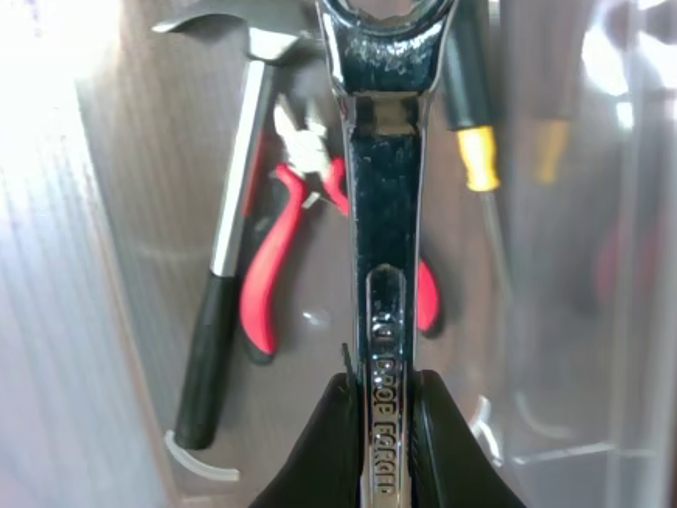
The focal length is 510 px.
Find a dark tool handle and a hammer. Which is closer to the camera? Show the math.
Dark tool handle: pixel (199, 412), depth ≈ 22.0 cm
Hammer: pixel (278, 16), depth ≈ 17.8 cm
Comparison: 17.8 < 22.0
Answer: hammer
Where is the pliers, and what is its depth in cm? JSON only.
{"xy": [309, 160], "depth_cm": 18.9}
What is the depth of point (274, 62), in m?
0.179
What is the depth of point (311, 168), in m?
0.190
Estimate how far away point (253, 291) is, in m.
0.198
